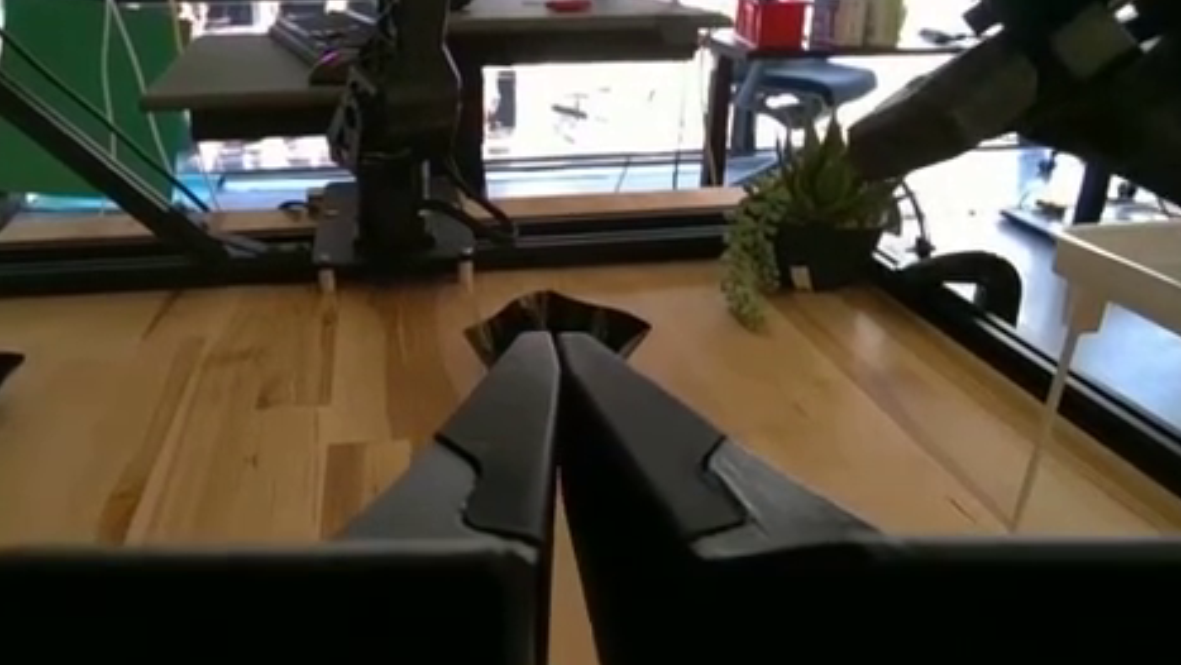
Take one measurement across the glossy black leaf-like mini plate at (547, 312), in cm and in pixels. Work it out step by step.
Physical span: about 11.8 cm
Opposite edges: (466, 329), (645, 322)
Span in pixels = sqrt((645 - 466)^2 + (329 - 322)^2) = 179 px
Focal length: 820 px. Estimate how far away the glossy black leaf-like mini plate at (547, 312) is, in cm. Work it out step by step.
Depth = focal length * physical span / span in pixels = 820 * 11.8 / 179 = 54.1 cm
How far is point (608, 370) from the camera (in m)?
0.09
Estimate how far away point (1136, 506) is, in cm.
38.6
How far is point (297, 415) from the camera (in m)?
0.47
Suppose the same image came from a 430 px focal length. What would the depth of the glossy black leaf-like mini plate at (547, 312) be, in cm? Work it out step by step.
Depth = focal length * physical span / span in pixels = 430 * 11.8 / 179 = 28.3 cm
